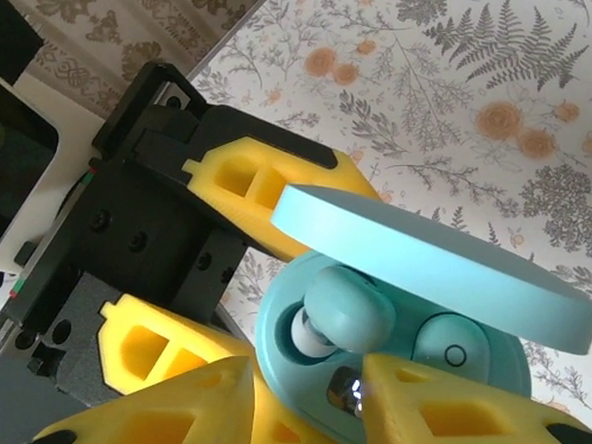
(1) The spot at pixel (115, 299) and the case at (282, 392): which of them is farther from the lens?
a) the case at (282, 392) b) the spot at pixel (115, 299)
Solution: b
(2) Which has the larger distance to the camera, the spot at pixel (248, 20) or the spot at pixel (574, 333)?
a) the spot at pixel (574, 333) b) the spot at pixel (248, 20)
Solution: b
(3) Need the farther of the spot at pixel (571, 78) and the spot at pixel (198, 164) from the camera.
a) the spot at pixel (571, 78) b) the spot at pixel (198, 164)
Solution: a
(4) distance camera the spot at pixel (274, 435)
a) 3.8 centimetres b) 11.2 centimetres c) 6.5 centimetres
Solution: b
